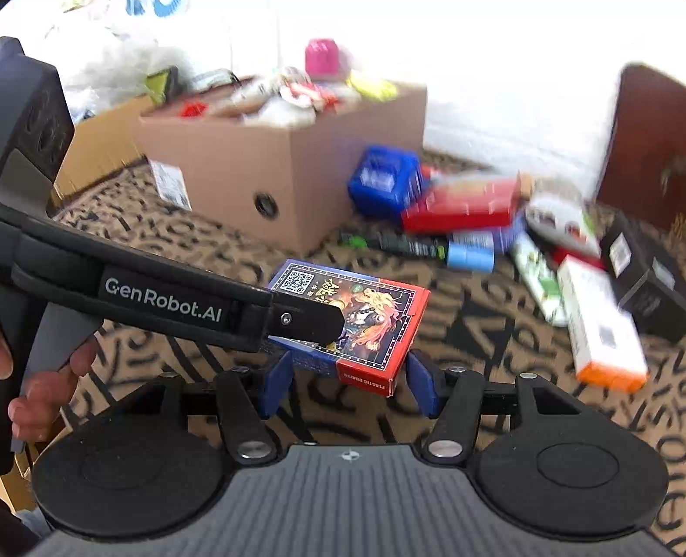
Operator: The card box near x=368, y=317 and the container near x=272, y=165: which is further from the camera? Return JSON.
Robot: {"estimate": "container"}
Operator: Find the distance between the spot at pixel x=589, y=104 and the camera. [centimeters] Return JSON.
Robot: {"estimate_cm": 33.3}
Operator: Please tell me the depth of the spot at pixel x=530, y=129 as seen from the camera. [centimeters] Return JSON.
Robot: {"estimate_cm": 41.8}
